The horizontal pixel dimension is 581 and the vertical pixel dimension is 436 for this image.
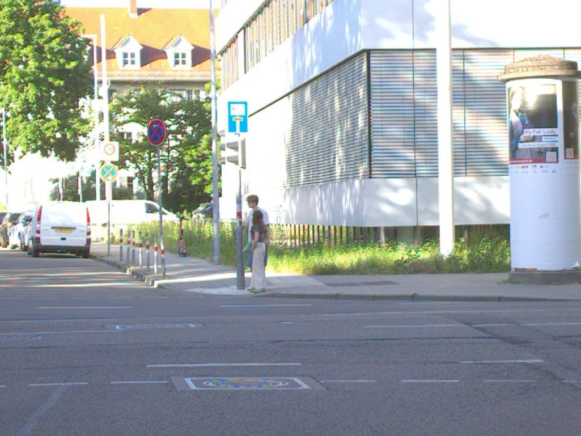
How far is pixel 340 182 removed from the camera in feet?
180

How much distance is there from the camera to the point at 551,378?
17429 mm

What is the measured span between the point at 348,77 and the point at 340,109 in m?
2.21

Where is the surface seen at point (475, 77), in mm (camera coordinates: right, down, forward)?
(4519, -3397, 47296)

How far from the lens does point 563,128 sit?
36065mm

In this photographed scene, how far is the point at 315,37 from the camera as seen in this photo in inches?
2368

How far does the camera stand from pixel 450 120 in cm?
4718

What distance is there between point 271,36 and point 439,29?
30343 millimetres

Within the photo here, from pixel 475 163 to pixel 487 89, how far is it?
5.94 ft

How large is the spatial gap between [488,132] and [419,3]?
3.55 meters

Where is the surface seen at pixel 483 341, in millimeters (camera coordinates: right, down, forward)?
(2145, 1360, 21577)

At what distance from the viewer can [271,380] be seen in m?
17.1

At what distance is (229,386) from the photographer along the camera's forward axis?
16716 mm

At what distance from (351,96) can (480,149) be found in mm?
6953

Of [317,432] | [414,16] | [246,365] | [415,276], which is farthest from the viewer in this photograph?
[414,16]

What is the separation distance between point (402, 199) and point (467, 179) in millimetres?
3996

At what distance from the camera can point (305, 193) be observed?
63930 mm

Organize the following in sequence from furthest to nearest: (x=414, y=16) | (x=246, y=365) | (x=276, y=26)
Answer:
(x=276, y=26) > (x=414, y=16) > (x=246, y=365)

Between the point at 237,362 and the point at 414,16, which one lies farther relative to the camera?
the point at 414,16

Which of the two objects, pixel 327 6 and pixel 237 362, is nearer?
pixel 237 362

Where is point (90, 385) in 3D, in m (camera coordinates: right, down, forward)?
(-1.73, 1.44, 16.80)

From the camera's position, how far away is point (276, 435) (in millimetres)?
13262

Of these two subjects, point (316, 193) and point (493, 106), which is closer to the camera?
point (493, 106)
